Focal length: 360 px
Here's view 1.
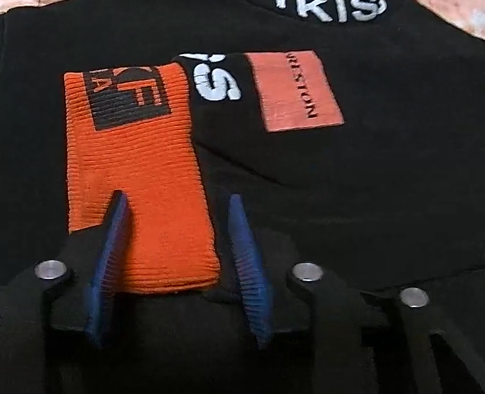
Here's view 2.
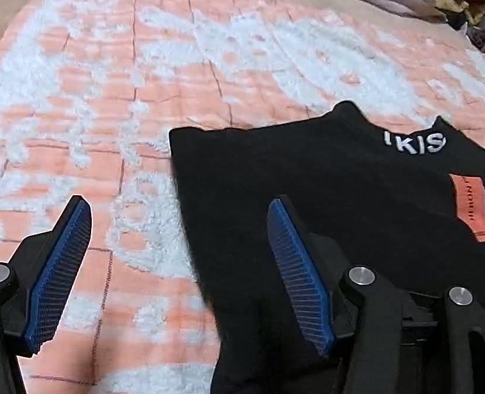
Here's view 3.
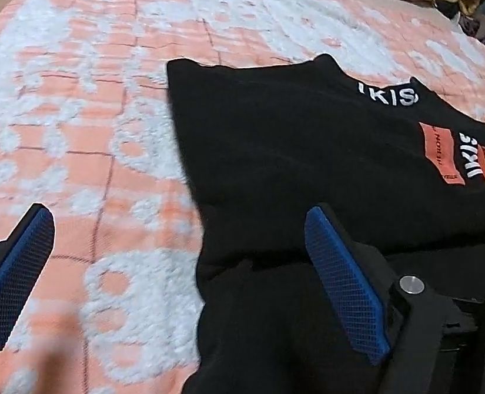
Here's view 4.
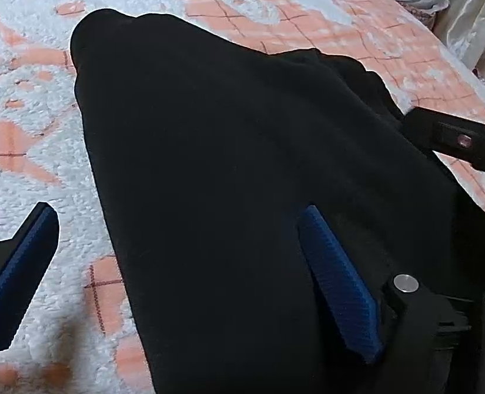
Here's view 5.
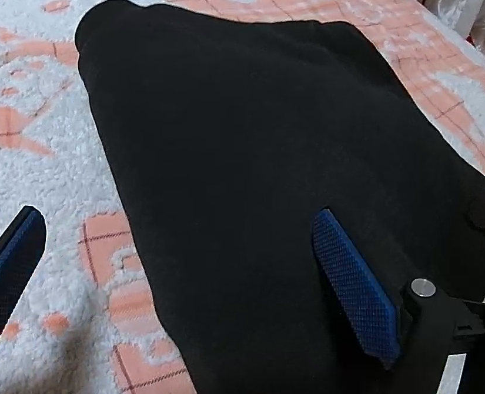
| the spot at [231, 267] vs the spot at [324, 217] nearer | The spot at [324, 217]. |
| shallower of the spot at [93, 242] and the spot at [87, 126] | The spot at [93, 242]. |
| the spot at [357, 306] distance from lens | 9.2 centimeters. |
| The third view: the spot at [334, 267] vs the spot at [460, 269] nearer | The spot at [334, 267]. |
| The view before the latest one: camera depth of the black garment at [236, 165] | 14.7 centimeters. |
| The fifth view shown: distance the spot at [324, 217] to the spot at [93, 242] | 11.1 centimeters. |
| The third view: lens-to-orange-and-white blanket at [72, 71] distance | 25.3 centimeters. |
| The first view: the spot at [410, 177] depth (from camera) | 16.3 centimeters. |
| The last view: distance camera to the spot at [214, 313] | 13.4 centimeters. |
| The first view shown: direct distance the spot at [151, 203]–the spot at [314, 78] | 10.2 centimeters. |
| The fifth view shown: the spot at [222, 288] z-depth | 13.8 centimeters. |
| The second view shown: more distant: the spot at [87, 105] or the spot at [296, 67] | The spot at [296, 67]. |
